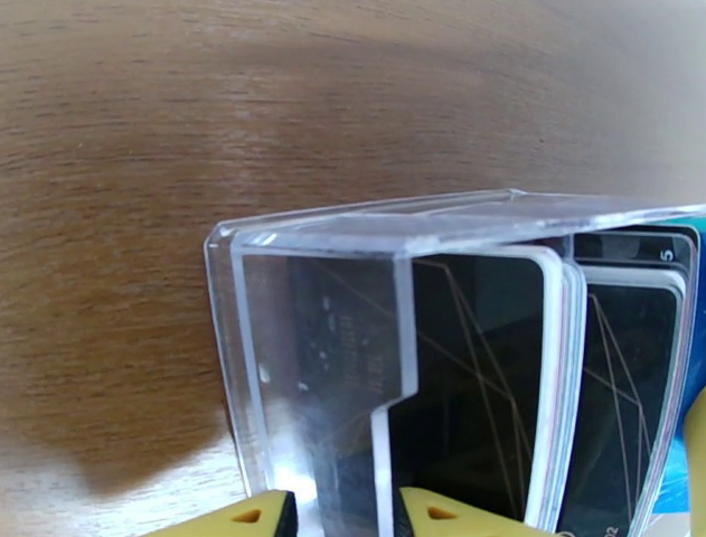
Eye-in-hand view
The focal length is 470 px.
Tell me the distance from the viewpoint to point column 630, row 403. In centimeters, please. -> approximately 7.3 cm
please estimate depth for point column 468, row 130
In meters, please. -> approximately 0.125 m
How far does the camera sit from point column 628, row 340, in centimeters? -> approximately 7.2 cm
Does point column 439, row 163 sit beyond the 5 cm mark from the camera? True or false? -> true
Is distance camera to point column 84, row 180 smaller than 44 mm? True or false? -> false
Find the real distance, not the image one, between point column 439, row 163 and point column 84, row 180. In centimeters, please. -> approximately 8.6 cm
